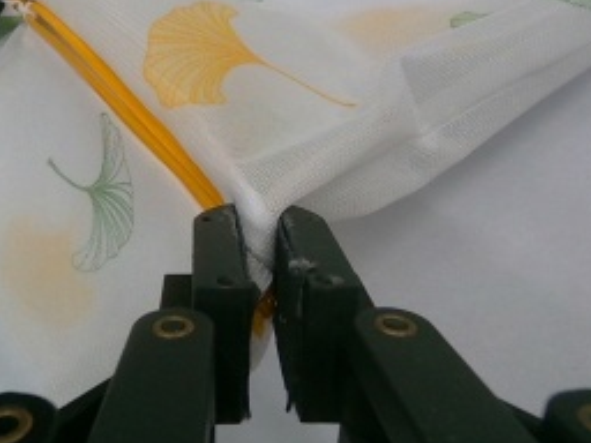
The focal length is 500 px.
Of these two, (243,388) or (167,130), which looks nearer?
(243,388)

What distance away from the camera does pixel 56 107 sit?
202mm

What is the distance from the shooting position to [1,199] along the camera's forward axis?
19.1 cm

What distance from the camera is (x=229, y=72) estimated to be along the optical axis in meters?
0.160

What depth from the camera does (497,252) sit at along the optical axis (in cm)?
15.7

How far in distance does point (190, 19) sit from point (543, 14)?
0.108m

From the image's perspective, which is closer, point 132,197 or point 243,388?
point 243,388

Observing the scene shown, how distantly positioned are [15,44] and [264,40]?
0.427ft

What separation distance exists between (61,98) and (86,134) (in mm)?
26

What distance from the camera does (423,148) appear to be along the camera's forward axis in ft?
0.492

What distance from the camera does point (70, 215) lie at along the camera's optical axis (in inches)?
7.18

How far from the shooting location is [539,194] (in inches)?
6.39

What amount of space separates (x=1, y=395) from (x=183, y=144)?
101mm

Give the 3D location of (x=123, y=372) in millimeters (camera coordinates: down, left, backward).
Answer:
(19, 22, -60)

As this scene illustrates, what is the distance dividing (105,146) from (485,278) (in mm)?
141

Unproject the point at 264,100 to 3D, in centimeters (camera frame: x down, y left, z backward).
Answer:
(-3.7, 1.0, -15.3)

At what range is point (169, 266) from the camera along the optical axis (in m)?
0.167

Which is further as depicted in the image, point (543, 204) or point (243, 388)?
point (543, 204)

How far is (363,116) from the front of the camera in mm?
133

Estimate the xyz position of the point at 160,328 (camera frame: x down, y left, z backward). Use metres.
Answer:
(0.015, 0.019, -0.069)

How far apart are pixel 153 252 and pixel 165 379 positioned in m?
0.116
